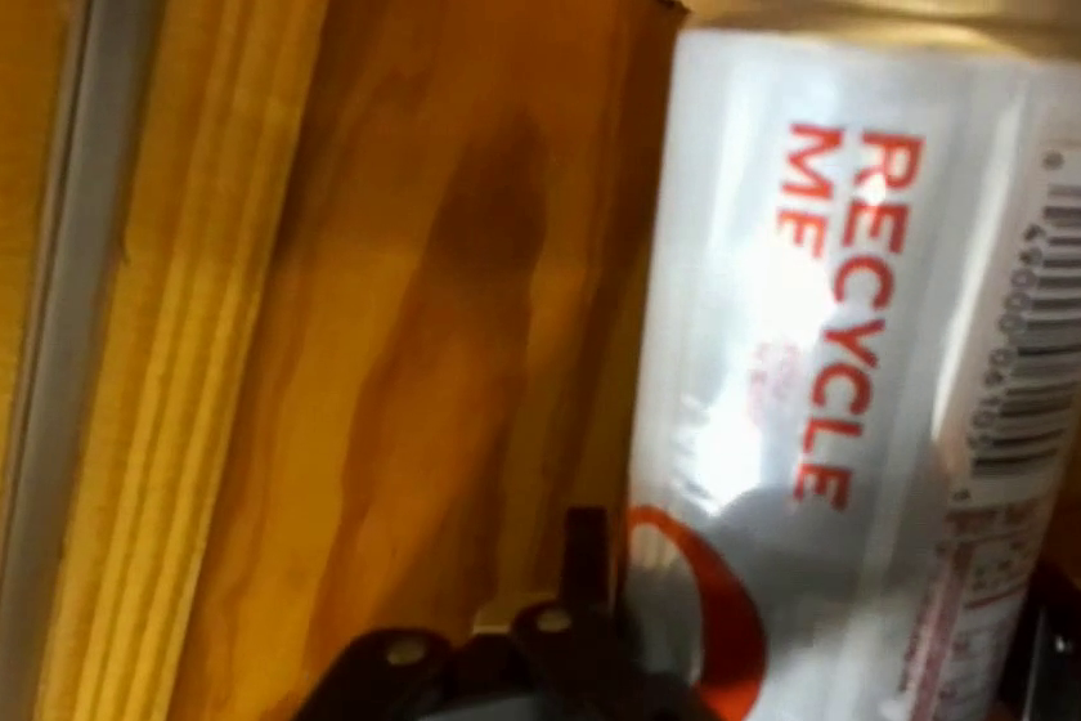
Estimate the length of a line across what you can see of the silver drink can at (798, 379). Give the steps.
Actual span: about 5.6 cm
Edge pixels: (640, 363), (1080, 410)
Span in the image = sqrt((1080 - 640)^2 + (410 - 363)^2) = 443 px
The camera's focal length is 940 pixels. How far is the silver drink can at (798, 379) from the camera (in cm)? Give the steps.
Depth = focal length * actual span / span in the image = 940 * 5.6 / 443 = 11.9 cm
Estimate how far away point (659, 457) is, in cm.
12.8
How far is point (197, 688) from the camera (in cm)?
23.0
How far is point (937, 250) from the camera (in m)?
0.104
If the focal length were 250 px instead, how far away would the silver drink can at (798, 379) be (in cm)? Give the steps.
Depth = focal length * actual span / span in the image = 250 * 5.6 / 443 = 3.2 cm
